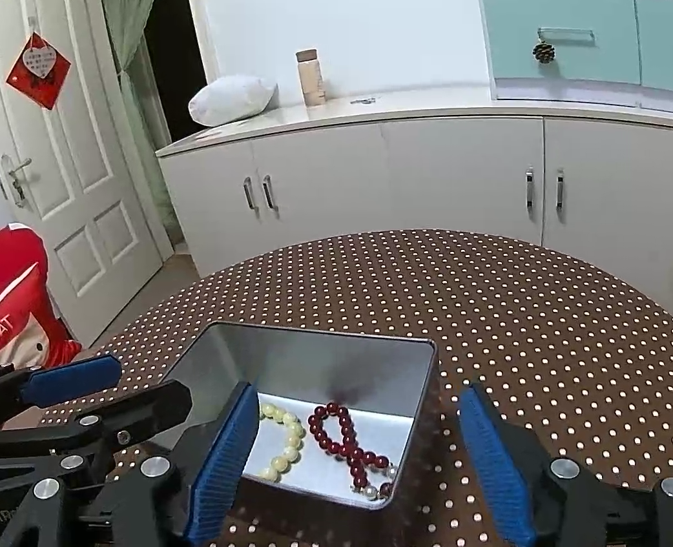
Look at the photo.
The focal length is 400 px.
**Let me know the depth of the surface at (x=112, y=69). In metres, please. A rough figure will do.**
The depth is 1.76 metres.

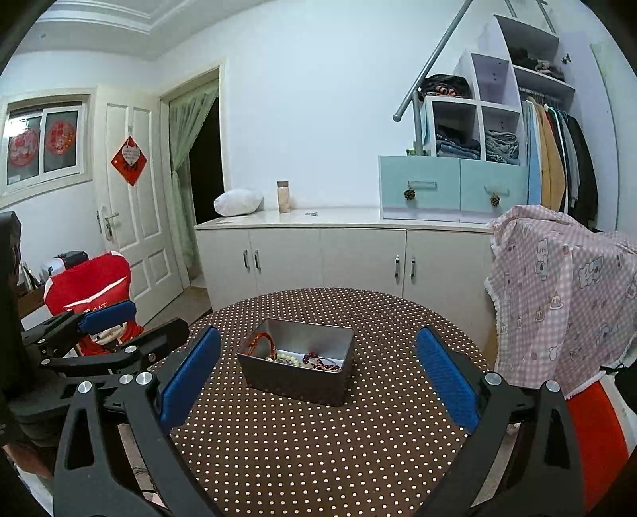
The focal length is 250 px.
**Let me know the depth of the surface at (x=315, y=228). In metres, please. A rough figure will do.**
The depth is 1.09 metres.

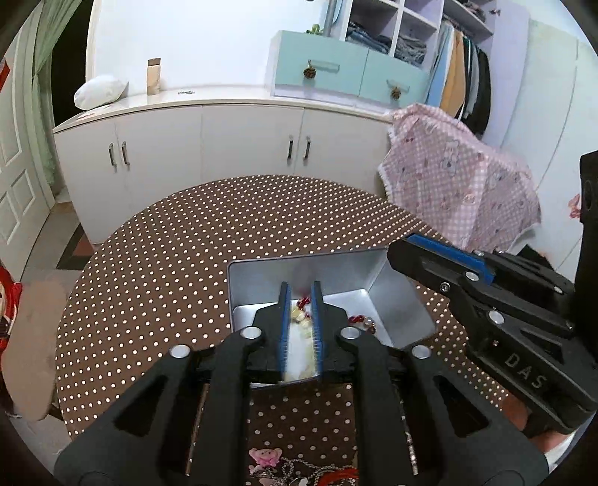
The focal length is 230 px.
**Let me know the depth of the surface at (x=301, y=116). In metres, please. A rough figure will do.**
The depth is 0.79 metres.

